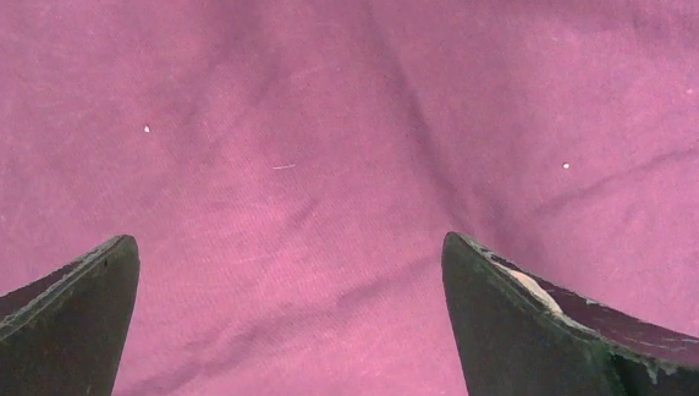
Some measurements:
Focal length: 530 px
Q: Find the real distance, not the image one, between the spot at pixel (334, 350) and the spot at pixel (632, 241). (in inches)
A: 5.8 inches
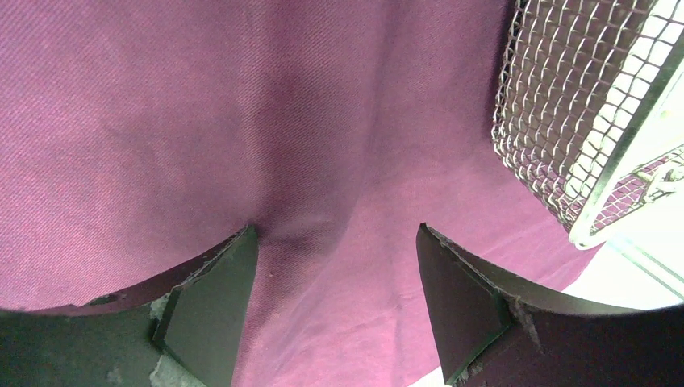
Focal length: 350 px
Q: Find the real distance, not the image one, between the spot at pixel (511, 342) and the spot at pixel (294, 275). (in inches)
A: 5.0 inches
